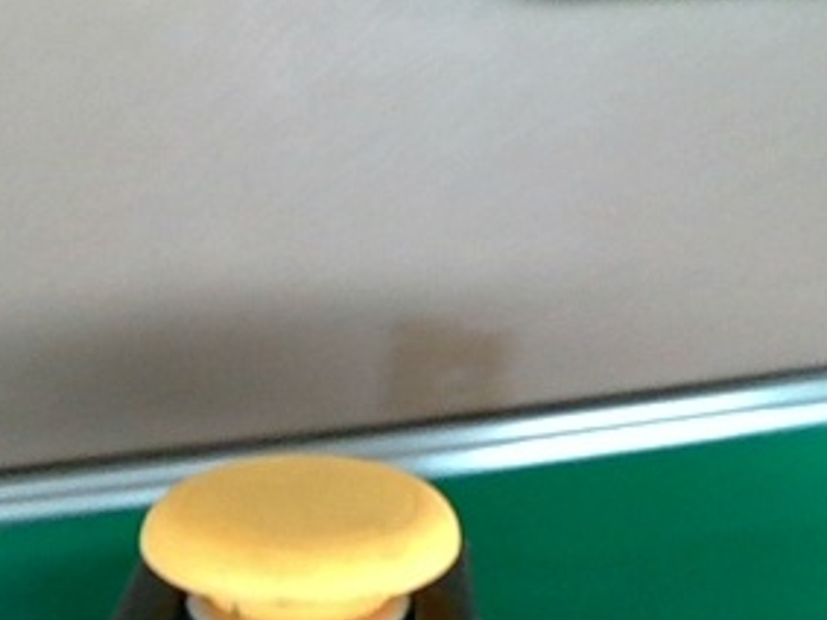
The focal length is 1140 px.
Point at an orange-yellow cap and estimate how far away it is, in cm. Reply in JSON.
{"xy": [296, 545], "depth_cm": 13.0}
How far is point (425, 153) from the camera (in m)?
0.271
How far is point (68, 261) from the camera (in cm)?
26.9
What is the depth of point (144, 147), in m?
0.269
